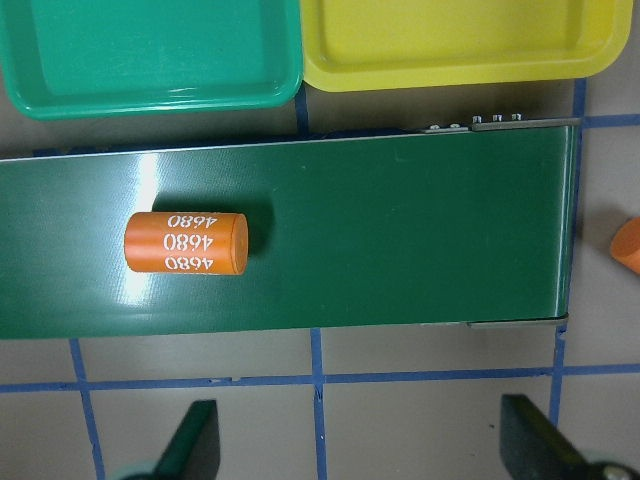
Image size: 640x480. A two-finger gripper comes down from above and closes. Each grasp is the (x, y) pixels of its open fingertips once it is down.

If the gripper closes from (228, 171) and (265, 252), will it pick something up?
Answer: No

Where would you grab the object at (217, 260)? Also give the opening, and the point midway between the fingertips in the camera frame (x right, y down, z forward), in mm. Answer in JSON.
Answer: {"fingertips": [[188, 197], [194, 278]], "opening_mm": 65, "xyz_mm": [-101, -1, 361]}

